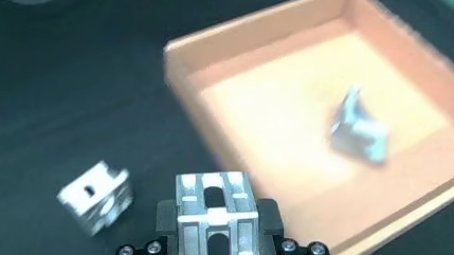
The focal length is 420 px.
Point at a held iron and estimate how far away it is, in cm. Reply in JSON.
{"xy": [216, 248], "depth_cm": 14.8}
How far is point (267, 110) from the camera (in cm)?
34.8
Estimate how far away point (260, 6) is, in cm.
43.7
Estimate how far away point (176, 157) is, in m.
0.319
